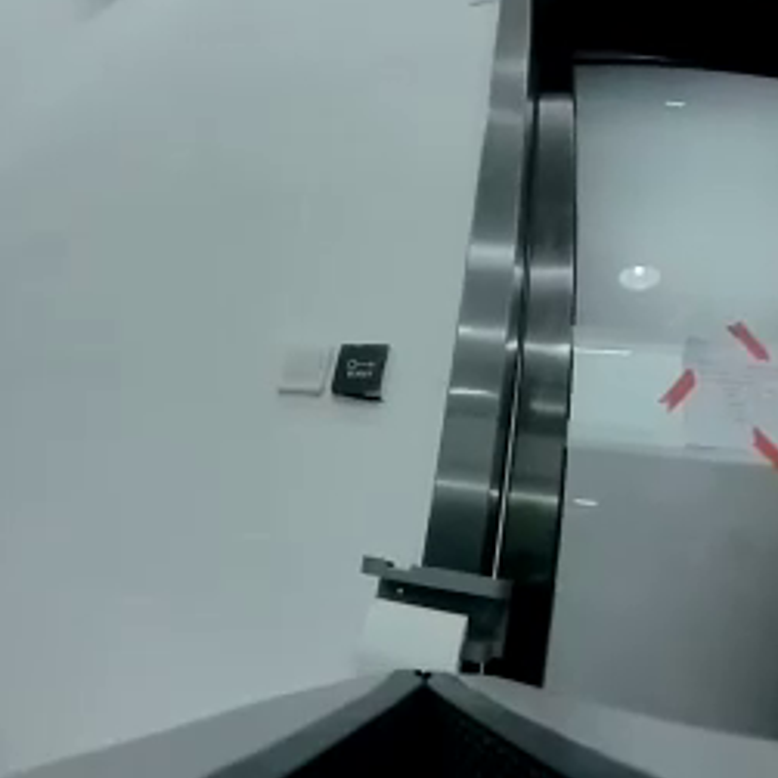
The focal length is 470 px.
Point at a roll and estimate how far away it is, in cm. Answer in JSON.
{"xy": [423, 630], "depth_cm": 45.3}
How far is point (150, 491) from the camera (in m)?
0.78
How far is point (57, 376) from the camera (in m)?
0.93
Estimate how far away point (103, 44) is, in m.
1.70
